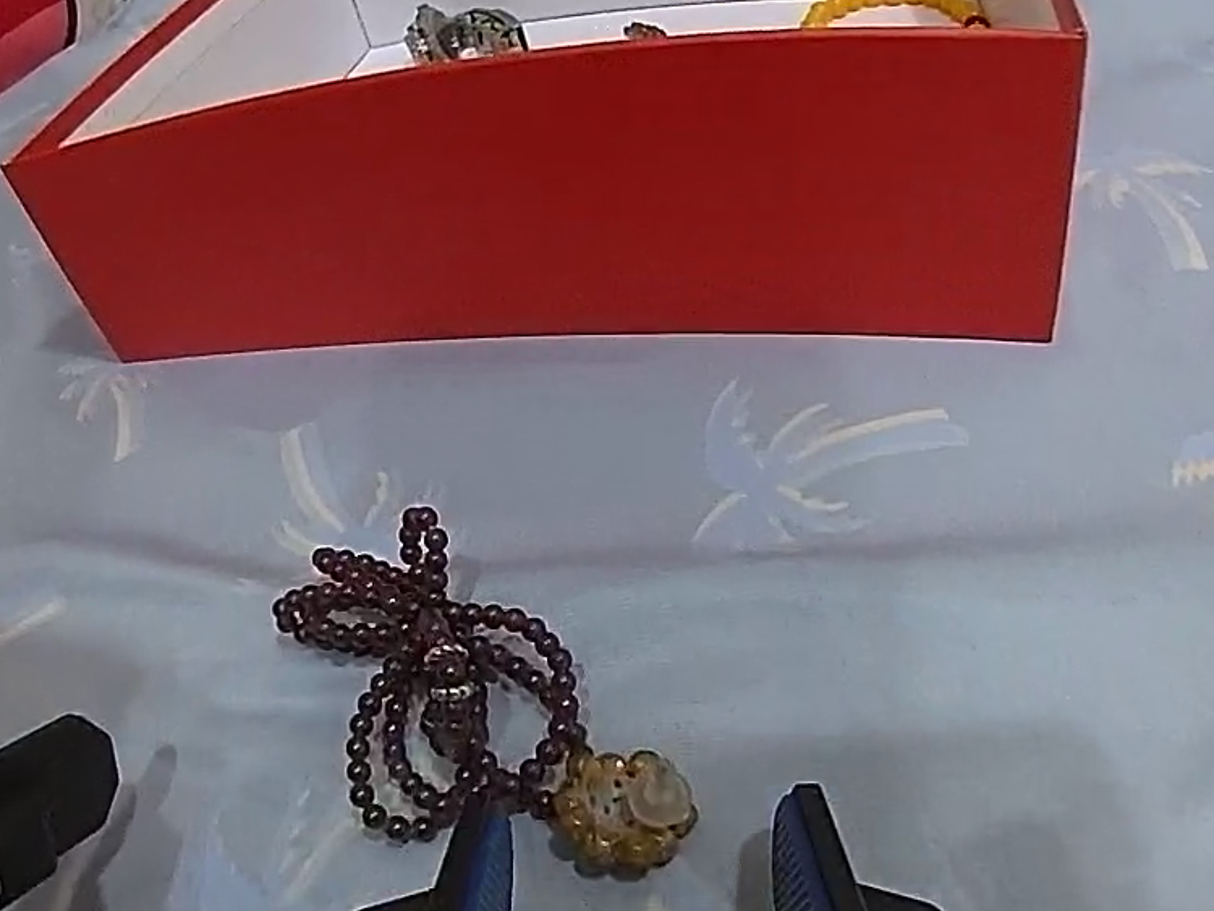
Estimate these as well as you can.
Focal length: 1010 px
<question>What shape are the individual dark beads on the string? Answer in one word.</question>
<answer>Round</answer>
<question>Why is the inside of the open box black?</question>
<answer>The inside of the box is white, not black.</answer>
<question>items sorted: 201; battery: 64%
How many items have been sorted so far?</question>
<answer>201 items have been sorted so far.</answer>
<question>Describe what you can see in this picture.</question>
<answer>A string of dark beads with a yellowish ornament lies on a pale blue cloth with a palm-like print, between gripper jaws and in front of an open red box holding other small items.</answer>
<question>The yellowish pendant @ (x=623, y=809) width (cm)?</question>
<answer>2.1 cm</answer>
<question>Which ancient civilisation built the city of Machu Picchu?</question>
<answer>Machu Picchu was built by the Inca.</answer>
